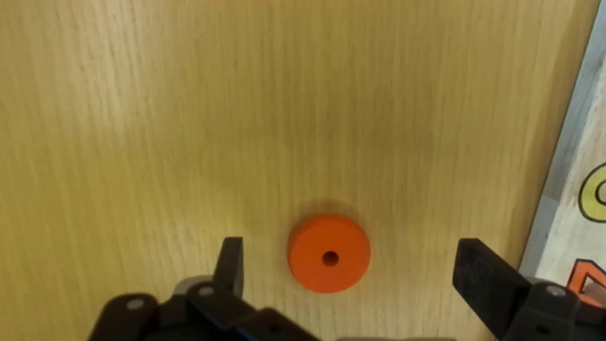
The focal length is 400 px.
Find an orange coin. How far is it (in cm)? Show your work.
Location: (329, 243)
Endpoints: (287, 253), (370, 253)
Size in pixels = 370 - 287 = 83 px
True size ≈ 3.6 cm
Distance from the camera = focal length × true size / size in pixels = 400 × 3.6 / 83 = 17.3 cm
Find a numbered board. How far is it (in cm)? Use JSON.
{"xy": [587, 152], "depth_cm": 16.1}
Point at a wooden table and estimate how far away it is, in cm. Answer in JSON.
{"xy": [144, 135], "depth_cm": 16.9}
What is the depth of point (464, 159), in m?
0.173
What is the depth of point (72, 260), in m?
0.185
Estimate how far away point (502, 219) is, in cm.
18.1
